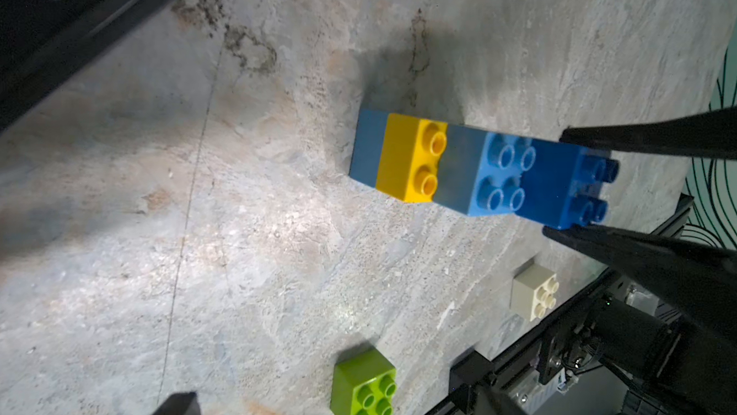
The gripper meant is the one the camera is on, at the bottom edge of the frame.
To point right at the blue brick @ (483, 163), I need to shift 5.7cm to the right and 3.5cm up.
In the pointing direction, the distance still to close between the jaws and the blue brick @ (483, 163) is 7.1cm.
